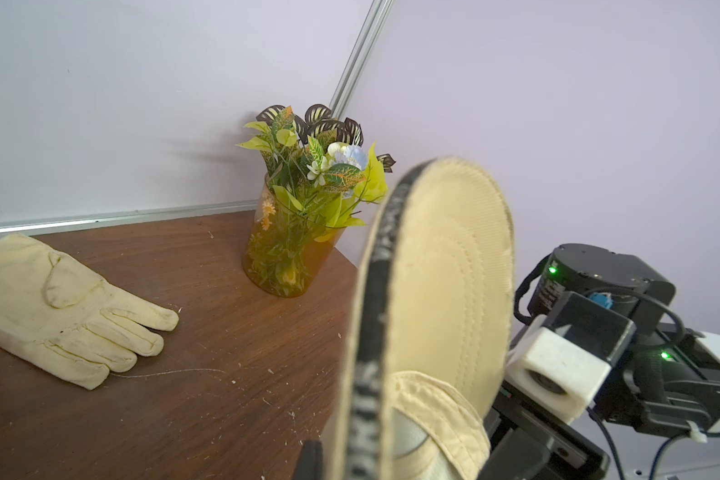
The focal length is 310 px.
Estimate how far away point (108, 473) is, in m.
0.294
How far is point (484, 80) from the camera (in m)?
0.563
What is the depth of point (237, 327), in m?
0.480
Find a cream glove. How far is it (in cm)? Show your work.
Location: (69, 321)
Endpoints: (31, 362), (83, 265)
Size in the image = √((83 − 31)² + (362 − 265)²) = 110 px
True size ≈ 13.1 cm
Distance = focal length × true size ÷ size in the image = 310 × 13.1 ÷ 110 = 36.9 cm
